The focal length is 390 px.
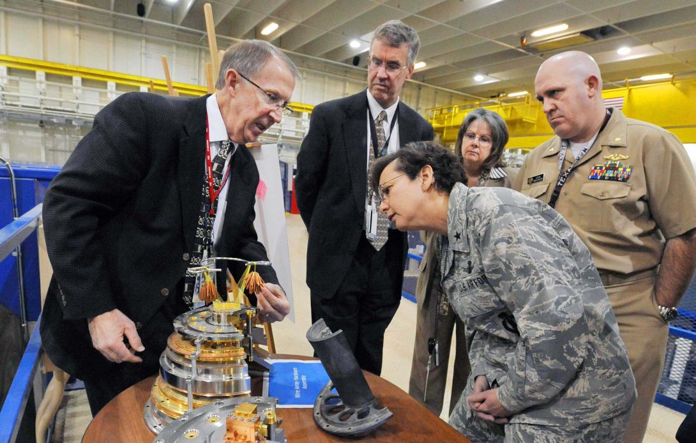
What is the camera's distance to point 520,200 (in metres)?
1.08

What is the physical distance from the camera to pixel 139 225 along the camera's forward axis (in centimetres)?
112

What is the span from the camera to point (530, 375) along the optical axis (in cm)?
101

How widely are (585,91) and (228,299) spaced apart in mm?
1536

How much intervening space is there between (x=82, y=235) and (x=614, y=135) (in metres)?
1.85

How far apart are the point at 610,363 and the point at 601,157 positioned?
859 millimetres

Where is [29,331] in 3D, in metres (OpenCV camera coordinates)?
(-1.71, 0.59, 2.11)

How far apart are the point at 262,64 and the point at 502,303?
100 centimetres

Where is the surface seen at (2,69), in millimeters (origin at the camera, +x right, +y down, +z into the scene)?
(-7067, -3100, 8031)

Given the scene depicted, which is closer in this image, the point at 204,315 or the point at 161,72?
the point at 204,315

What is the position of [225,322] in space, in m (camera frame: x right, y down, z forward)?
(-0.30, 0.25, 0.96)

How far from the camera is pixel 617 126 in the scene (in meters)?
1.57

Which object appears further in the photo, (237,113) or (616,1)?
(616,1)

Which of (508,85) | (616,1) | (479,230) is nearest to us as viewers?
(479,230)

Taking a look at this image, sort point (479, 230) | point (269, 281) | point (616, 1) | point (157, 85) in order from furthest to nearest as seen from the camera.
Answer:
point (157, 85), point (616, 1), point (269, 281), point (479, 230)

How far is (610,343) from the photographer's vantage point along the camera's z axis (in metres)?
1.06

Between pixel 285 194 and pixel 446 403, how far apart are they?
31.8 feet

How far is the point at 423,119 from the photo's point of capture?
2041 mm

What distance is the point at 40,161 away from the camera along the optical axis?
359 inches

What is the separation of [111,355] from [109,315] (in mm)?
103

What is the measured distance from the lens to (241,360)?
3.11 feet

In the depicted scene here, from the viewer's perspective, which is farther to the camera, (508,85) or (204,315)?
(508,85)

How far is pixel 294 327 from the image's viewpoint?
12.5ft
